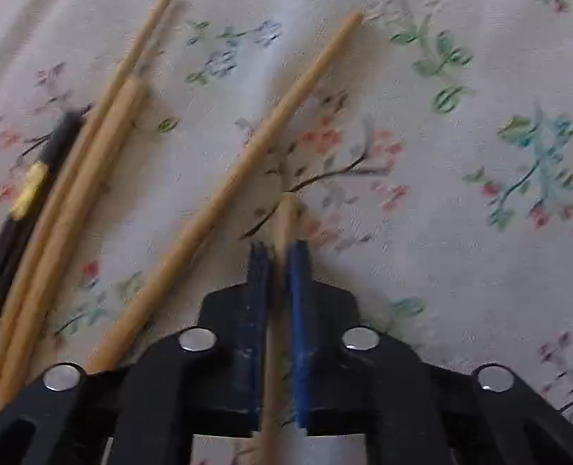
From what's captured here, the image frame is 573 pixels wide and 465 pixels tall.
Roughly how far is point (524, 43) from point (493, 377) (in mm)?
115

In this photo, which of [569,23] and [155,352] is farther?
[569,23]

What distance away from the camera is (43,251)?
0.421 feet

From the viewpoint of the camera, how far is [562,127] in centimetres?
12.3

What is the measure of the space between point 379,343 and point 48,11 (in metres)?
0.164

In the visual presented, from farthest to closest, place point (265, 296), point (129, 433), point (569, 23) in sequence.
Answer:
point (569, 23) → point (265, 296) → point (129, 433)

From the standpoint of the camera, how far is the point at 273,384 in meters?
0.125

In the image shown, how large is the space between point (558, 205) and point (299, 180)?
86 millimetres

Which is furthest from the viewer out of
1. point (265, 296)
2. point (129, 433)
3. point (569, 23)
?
point (569, 23)

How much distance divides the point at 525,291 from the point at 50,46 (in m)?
0.187

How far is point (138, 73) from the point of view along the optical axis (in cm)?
13.2

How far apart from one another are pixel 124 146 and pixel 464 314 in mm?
119

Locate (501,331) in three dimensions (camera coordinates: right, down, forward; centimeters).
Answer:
(6.6, 3.3, 12.2)

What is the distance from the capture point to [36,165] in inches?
5.00

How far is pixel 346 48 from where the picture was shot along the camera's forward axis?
129 millimetres

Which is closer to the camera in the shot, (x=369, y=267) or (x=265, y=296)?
(x=265, y=296)

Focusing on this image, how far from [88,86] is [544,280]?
0.166 meters

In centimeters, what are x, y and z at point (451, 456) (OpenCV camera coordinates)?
(2.4, 3.5, 5.6)

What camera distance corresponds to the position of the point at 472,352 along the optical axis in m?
0.122

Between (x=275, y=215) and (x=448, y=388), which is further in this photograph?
(x=275, y=215)

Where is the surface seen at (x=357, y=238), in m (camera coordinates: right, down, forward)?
(0.021, 0.002, 0.127)

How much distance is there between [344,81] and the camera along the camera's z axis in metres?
0.129

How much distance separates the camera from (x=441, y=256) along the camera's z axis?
125 mm
